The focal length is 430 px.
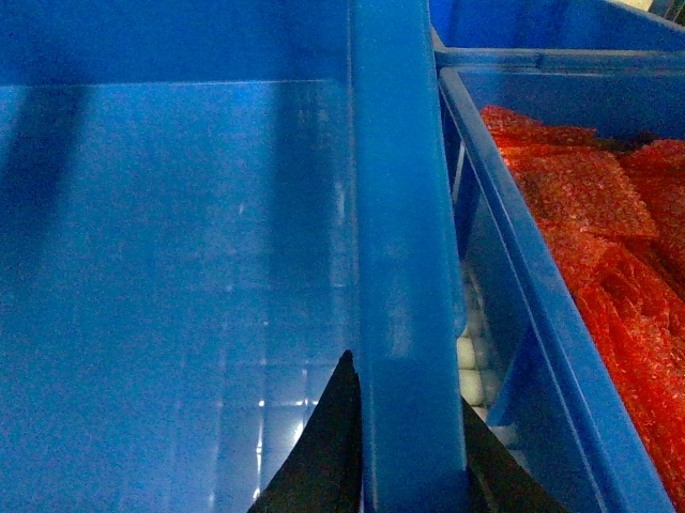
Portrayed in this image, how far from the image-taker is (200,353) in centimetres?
22.1

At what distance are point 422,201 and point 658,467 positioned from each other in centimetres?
23.6

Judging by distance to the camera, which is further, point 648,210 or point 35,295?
point 648,210

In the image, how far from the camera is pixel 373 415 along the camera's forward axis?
0.067 meters

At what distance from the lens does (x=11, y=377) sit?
0.719ft

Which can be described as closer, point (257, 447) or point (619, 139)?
point (257, 447)

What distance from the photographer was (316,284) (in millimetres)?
242

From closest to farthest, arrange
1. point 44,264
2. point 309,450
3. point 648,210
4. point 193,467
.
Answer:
point 309,450, point 193,467, point 44,264, point 648,210

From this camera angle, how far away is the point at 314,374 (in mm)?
219

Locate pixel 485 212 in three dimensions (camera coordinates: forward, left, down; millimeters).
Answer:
(298, -95, -37)

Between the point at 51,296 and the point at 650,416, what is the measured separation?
1.135ft

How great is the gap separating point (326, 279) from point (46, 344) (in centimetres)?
15.2

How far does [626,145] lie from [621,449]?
1.602ft

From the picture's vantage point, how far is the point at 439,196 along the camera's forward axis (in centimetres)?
7.7

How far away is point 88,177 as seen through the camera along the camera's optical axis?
0.868 feet

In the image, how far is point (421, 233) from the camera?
0.074m

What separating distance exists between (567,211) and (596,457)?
0.279 meters

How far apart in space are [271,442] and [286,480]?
0.508 ft

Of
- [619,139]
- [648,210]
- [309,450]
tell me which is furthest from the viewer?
[619,139]

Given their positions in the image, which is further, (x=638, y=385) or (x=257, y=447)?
(x=638, y=385)

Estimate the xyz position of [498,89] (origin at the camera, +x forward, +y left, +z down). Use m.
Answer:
(0.482, -0.168, -0.200)

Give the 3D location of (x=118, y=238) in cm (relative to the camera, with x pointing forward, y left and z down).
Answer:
(24.7, 13.4, -1.5)

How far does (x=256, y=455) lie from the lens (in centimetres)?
20.1
